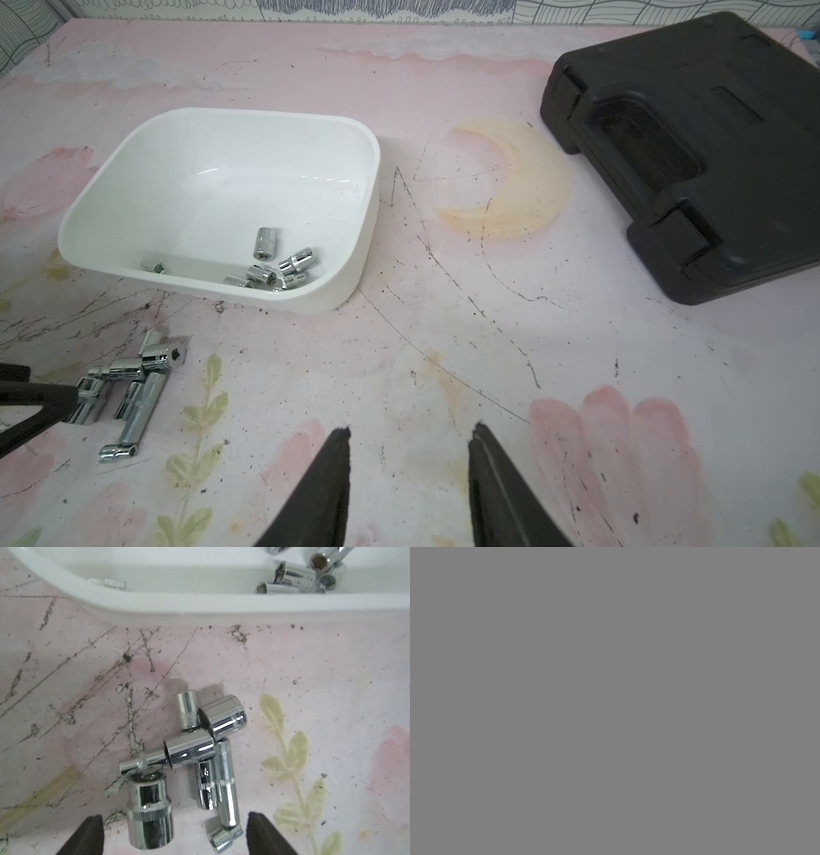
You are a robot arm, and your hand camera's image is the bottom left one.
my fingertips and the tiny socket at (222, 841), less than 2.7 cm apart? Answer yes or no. no
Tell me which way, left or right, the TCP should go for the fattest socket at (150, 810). Left, I think.
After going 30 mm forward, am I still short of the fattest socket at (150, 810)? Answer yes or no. no
